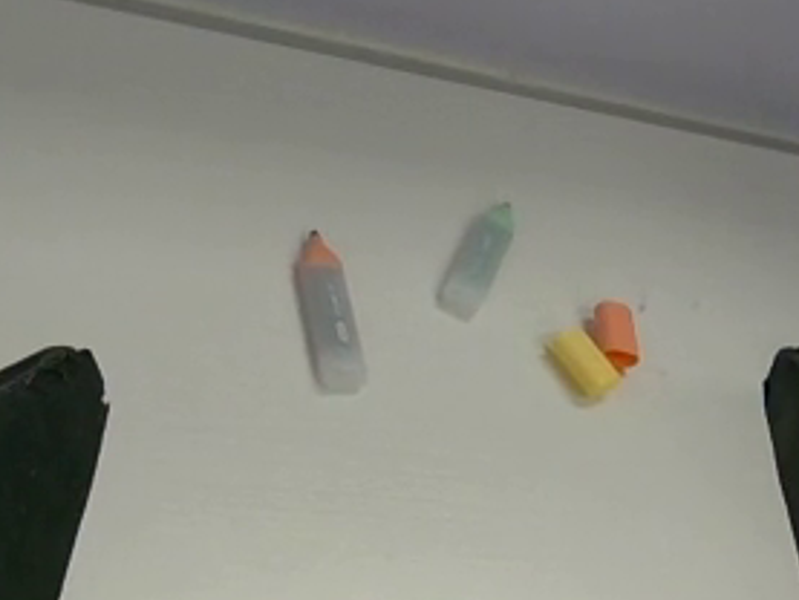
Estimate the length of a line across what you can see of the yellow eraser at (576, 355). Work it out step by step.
Real size ≈ 4.2 cm
Edge pixels: (559, 335), (607, 393)
Size in the image = sqrt((607 - 559)^2 + (393 - 335)^2) = 75 px
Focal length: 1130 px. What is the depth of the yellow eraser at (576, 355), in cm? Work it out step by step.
Distance from the camera = focal length * real size / size in the image = 1130 * 4.2 / 75 = 63.3 cm
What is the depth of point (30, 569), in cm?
12.8
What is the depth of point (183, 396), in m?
0.526
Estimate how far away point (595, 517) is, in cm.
57.4
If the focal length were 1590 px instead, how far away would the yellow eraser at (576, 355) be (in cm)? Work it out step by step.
Distance from the camera = focal length * real size / size in the image = 1590 * 4.2 / 75 = 89.0 cm
